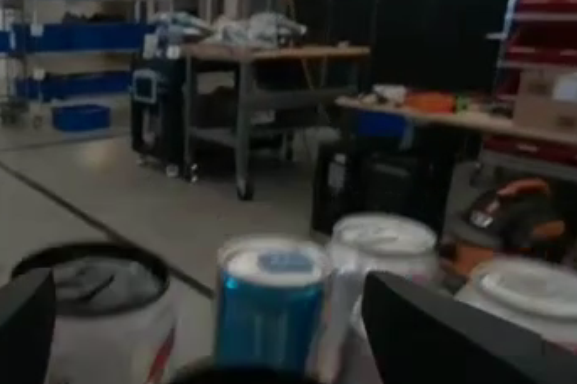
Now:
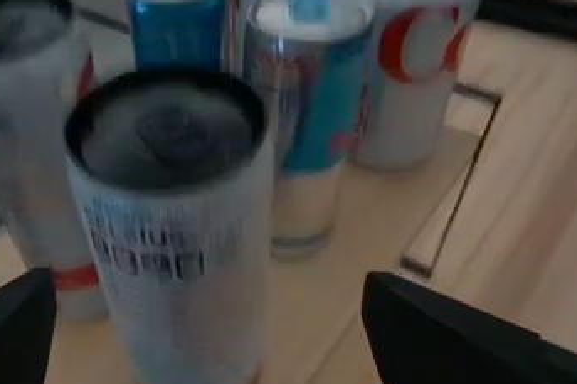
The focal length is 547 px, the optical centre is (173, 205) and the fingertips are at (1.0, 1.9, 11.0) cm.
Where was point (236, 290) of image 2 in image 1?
out of view
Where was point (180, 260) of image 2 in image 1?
out of view
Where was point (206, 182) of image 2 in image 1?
out of view
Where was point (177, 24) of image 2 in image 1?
[268, 309]
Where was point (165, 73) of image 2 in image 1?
[261, 368]
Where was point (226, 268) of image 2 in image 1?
out of view
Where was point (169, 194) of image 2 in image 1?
out of view
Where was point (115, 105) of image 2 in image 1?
out of view
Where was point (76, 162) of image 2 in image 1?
out of view
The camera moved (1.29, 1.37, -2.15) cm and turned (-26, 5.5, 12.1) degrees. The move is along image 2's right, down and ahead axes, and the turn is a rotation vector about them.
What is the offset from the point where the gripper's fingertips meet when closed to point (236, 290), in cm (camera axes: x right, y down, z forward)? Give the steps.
Same point in image 1: out of view, so can't triangulate
Depth by eye ≈ 16.2 cm
Right of the camera = (x − centre x) × depth ÷ focal length = (236 − 173) × 16.2 ÷ 547 = 1.9 cm
Down from the camera = (y − centre y) × depth ÷ focal length = (290 − 205) × 16.2 ÷ 547 = 2.5 cm
Offset = (right, down, depth) − fingertips = (1.9, 2.5, 16.2) − (1.0, 1.9, 11.0) = (0.9, 0.6, 5.2) cm
Is that point where the fingertips would close? no
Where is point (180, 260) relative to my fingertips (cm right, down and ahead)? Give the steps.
Same point in image 1: out of view, so can't triangulate
Depth by eye ≈ 14.3 cm
Right of the camera = (x − centre x) × depth ÷ focal length = (180 − 173) × 14.3 ÷ 547 = 0.2 cm
Down from the camera = (y − centre y) × depth ÷ focal length = (260 − 205) × 14.3 ÷ 547 = 1.4 cm
Offset = (right, down, depth) − fingertips = (0.2, 1.4, 14.3) − (1.0, 1.9, 11.0) = (-0.8, -0.5, 3.3) cm
Is that point where the fingertips would close? no
